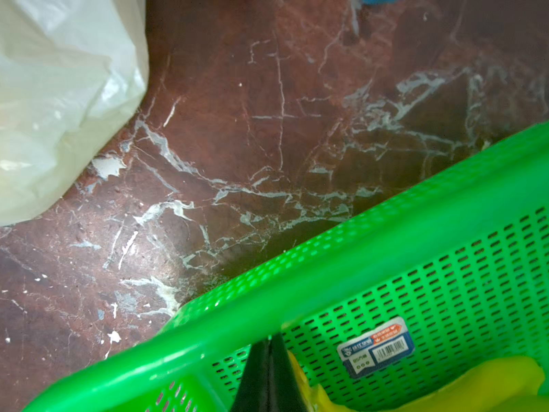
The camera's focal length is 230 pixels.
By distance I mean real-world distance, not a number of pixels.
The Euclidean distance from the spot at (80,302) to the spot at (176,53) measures 17.9cm.
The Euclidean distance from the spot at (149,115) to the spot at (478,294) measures 25.5cm.
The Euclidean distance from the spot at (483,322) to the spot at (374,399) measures 10.3cm.
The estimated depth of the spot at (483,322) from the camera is 18.1cm.
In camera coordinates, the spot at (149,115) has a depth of 14.3cm.
